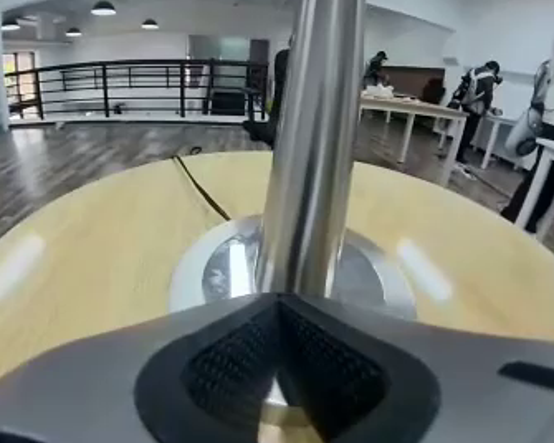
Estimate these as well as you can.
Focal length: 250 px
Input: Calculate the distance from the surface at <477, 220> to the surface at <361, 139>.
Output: Approximately 12 ft
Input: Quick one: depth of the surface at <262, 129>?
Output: Approximately 5 ft
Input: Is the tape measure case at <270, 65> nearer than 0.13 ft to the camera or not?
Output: Not found
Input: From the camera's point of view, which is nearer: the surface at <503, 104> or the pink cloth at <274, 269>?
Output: No pink cloth in this image
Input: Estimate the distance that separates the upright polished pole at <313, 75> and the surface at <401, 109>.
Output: Approximately 7 ft
